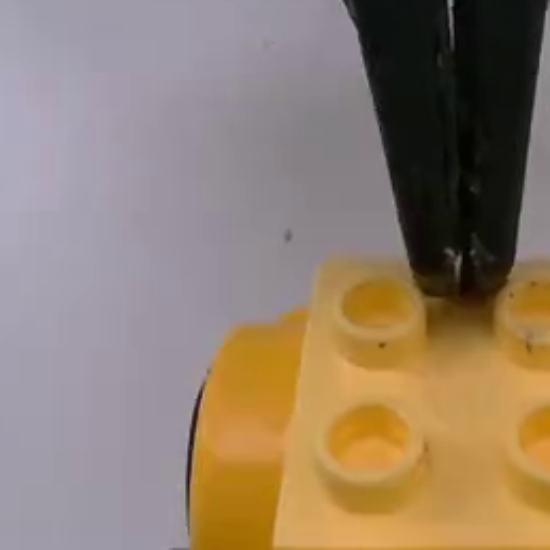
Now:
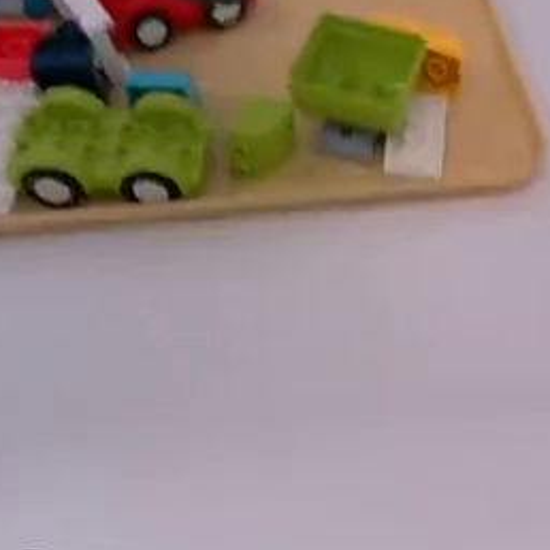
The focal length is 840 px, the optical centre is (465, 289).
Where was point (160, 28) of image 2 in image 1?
out of view
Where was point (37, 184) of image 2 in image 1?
out of view
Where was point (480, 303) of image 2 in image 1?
out of view
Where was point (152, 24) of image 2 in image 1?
out of view
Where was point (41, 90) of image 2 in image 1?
out of view
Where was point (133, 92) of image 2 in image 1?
out of view
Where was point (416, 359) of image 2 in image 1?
out of view
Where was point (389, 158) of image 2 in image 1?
out of view
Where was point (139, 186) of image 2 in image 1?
out of view
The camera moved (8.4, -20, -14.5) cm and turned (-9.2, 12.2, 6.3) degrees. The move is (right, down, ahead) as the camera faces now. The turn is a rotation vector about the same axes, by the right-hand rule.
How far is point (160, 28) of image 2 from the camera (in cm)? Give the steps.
Match in image 1: out of view, so can't triangulate
Depth: about 49.8 cm
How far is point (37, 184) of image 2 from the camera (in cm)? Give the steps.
Match in image 1: out of view, so can't triangulate
Depth: about 41.4 cm
